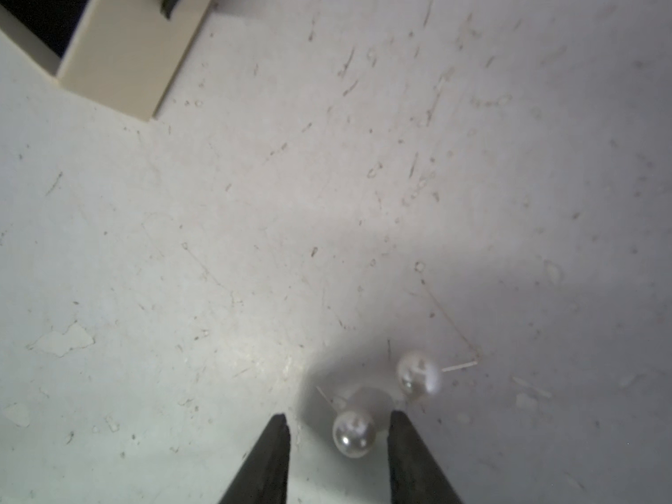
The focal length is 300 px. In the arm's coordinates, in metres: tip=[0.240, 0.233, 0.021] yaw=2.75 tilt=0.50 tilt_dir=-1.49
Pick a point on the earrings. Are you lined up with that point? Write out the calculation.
Earrings: pixel (353, 433)
Going straight down, the gripper lands at: (342, 421)
Error right in the image ≈ 0.003 m
Error up in the image ≈ -0.003 m
Image right, in the arm's axes = (cos(yaw), sin(yaw)) = (cos(2.75), sin(2.75)) = (-0.924, 0.382)
Image up, in the arm's axes = (-sin(yaw), cos(yaw)) = (-0.382, -0.924)
Move = error right × image right + error up × image up = 0.003 × (-0.924, 0.382) + (-0.003) × (-0.382, -0.924) = (-0.002, 0.004) m
Goal = tip + move = (0.240, 0.233) + (-0.002, 0.004) = (0.238, 0.237) m
Distance to move = √((-0.002)² + 0.004²) = 0.004 m
Lined up (within 0.02 m)? 0.004 < 0.02, so yes
